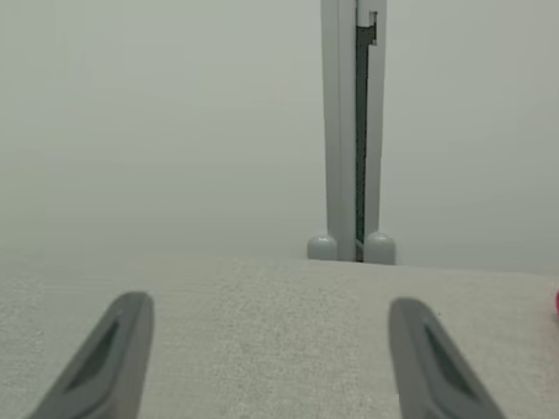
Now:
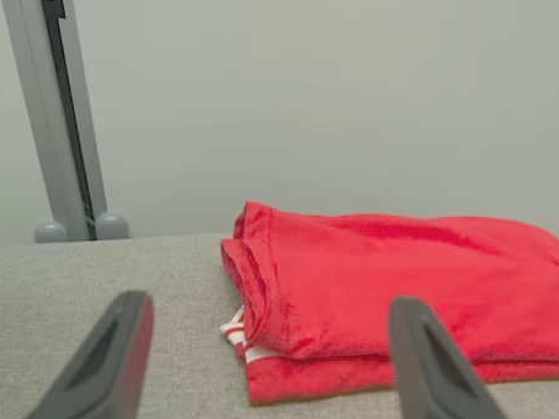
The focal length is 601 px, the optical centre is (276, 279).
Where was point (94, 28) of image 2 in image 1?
[402, 58]
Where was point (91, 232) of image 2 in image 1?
[358, 250]
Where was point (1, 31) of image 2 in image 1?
[315, 56]
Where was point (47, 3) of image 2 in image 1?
[360, 29]
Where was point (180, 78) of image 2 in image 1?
[477, 107]
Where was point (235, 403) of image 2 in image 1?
out of view
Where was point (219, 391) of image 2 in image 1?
out of view
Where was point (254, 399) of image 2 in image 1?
out of view
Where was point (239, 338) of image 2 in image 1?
out of view
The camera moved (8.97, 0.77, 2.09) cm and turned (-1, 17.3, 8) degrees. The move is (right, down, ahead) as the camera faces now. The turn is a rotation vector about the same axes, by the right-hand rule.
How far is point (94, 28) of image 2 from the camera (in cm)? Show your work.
Match in image 1: (402, 58)
Lens distortion: small
With the camera's turn undone = (402, 58) rotated by (1, -17.3, -8) degrees = (187, 45)
Disparity in x = 187 - 94 = 93 px
Pixels from centre = 187 - 276 = -89 px
Depth = (focal length × move right - pixels from centre × move ahead) / disparity = (601 × 8.97 - (-89) × 2.09) / 93 = (5390.97 - (-186.01)) / 93 = 5576.98 / 93 = 60.0 cm
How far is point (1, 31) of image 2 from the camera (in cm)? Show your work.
Match in image 1: (315, 56)
Lens distortion: small
With the camera's turn undone = (315, 56) rotated by (1, -17.3, -8) degrees = (97, 46)
Disparity in x = 97 - 1 = 96 px
Pixels from centre = 97 - 276 = -179 px
Depth = (focal length × move right - pixels from centre × move ahead) / disparity = (601 × 8.97 - (-179) × 2.09) / 96 = (5390.97 - (-374.11)) / 96 = 5765.08 / 96 = 60.1 cm
